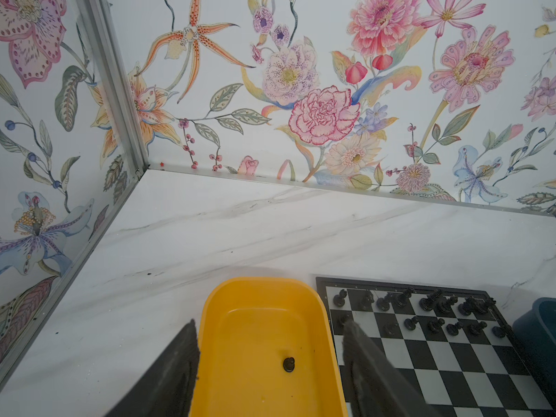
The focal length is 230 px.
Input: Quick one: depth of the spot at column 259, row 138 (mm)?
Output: 575 mm.
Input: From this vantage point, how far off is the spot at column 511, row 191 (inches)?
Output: 27.2 in.
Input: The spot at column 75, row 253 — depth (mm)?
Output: 438 mm.
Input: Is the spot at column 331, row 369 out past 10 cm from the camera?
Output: Yes.
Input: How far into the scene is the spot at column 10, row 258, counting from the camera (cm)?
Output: 31.9 cm.
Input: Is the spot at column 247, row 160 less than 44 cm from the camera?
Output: No.
